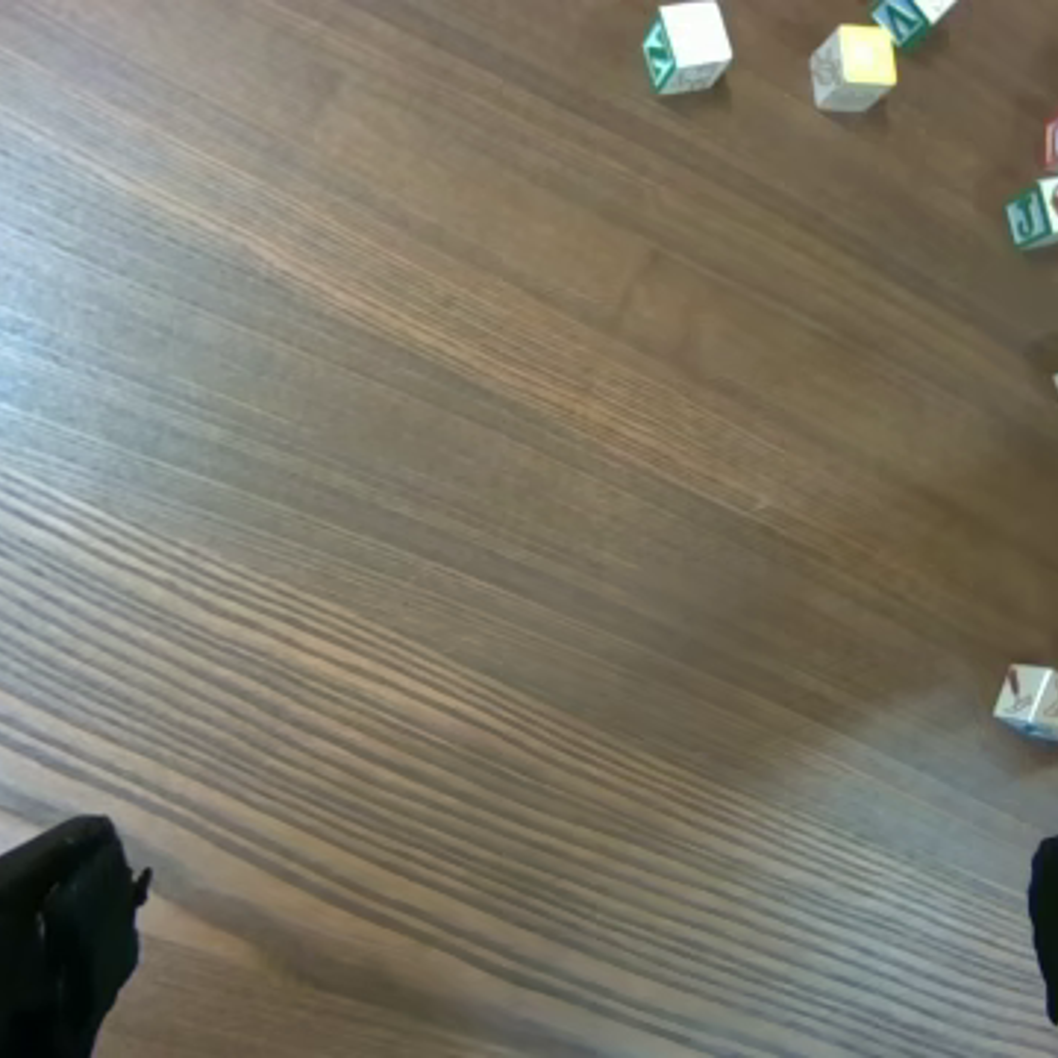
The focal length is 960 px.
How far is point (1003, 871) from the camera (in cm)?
49.9
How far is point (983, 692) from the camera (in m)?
0.505
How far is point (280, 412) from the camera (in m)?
0.415
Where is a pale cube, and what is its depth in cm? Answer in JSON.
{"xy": [686, 45], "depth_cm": 45.3}
